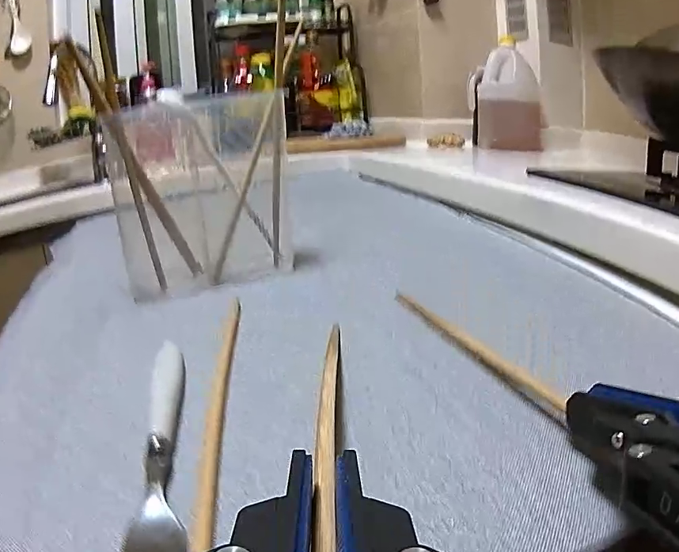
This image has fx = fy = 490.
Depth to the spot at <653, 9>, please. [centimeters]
75.1 cm
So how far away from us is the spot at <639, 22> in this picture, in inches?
31.4 in
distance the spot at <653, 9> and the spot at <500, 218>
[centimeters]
74.6 cm
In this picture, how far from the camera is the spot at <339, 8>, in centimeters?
128.4 cm
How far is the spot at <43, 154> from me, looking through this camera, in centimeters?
119.6 cm
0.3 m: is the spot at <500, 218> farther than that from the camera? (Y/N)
Y
